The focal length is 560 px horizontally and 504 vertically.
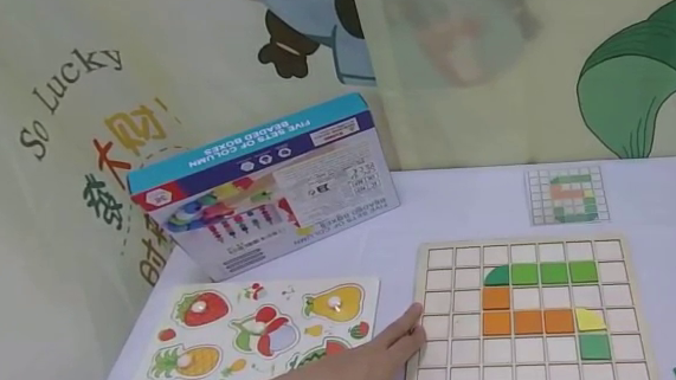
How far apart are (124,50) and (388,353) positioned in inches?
18.60

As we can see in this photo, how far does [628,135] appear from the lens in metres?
0.580

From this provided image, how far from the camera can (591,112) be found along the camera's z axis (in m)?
0.567

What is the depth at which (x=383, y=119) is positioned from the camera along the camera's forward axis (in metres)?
0.636

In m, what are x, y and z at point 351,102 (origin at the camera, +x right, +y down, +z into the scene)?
(0.015, -0.093, 0.553)

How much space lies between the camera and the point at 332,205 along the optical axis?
615 millimetres

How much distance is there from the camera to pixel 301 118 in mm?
548

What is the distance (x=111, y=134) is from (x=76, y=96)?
0.068m

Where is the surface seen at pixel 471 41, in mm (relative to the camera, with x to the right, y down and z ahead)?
(130, -162, 535)

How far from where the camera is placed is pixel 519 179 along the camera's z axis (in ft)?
2.069

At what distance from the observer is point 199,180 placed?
54.1 cm

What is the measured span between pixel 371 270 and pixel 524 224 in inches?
6.88

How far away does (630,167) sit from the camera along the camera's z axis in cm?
59.6

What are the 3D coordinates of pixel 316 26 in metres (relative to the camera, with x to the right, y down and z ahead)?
(-0.017, -0.177, 0.569)

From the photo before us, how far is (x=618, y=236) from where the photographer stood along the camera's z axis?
529mm
